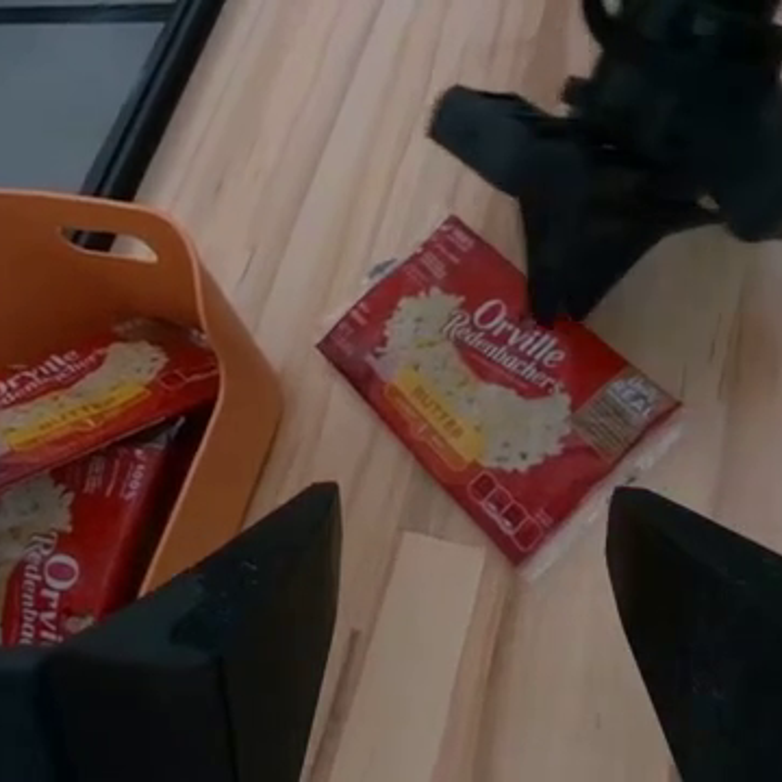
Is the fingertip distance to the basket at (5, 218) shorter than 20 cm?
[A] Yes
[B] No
B
